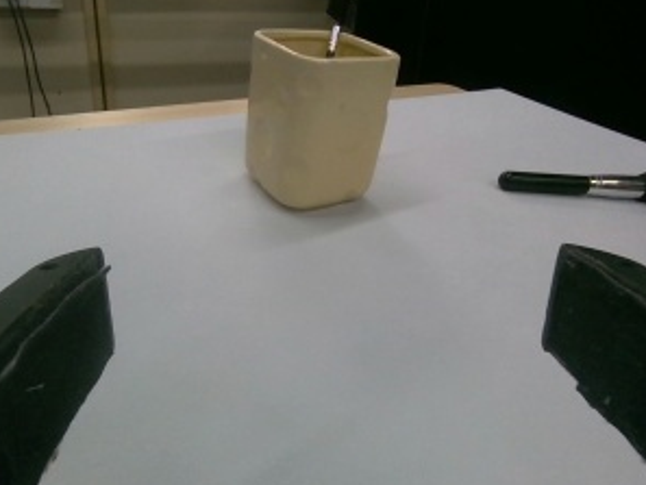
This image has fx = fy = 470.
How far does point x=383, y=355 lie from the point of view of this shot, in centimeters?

23.8 cm

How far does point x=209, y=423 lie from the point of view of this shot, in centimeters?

19.0 cm

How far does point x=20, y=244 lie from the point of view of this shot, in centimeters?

26.3 cm

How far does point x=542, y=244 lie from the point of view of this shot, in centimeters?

35.7 cm

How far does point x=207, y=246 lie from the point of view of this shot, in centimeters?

28.9 cm

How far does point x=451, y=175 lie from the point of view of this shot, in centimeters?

43.7 cm

